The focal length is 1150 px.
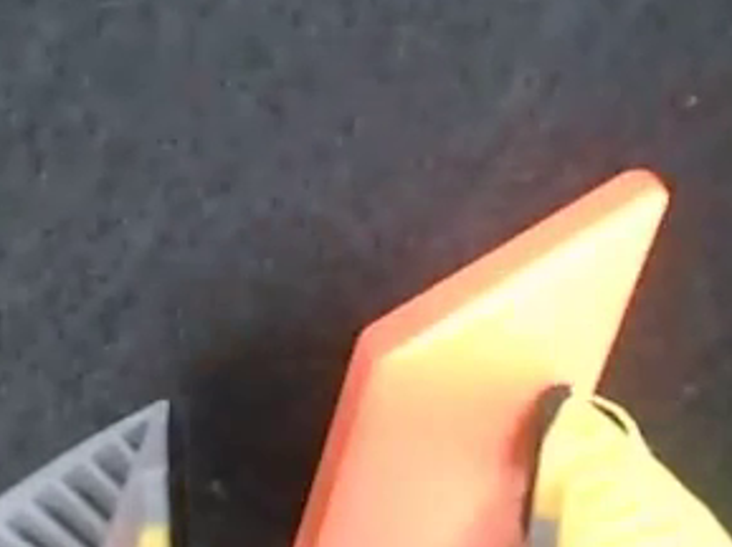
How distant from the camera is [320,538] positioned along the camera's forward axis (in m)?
0.12

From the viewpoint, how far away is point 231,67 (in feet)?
0.36

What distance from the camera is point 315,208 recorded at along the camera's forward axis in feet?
0.38

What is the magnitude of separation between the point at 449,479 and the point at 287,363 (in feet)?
0.07

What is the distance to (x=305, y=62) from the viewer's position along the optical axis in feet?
0.36

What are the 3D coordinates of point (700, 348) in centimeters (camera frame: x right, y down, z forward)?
(3.5, 0.8, 12.8)

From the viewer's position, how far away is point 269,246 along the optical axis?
116mm

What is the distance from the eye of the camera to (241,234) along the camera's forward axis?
0.12 metres

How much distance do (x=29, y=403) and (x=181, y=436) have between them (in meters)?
0.02

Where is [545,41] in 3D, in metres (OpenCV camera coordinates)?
(0.017, -0.022, 0.113)

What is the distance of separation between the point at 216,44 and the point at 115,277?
0.084ft

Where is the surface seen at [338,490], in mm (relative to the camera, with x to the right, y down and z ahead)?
(-3, 22, 119)

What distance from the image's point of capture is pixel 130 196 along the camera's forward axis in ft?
0.37

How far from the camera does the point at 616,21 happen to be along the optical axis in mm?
114

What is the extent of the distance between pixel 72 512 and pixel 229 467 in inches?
0.93

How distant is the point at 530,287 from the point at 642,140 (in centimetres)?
1.8

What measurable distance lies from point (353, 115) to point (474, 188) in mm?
15

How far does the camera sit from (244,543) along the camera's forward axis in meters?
0.13
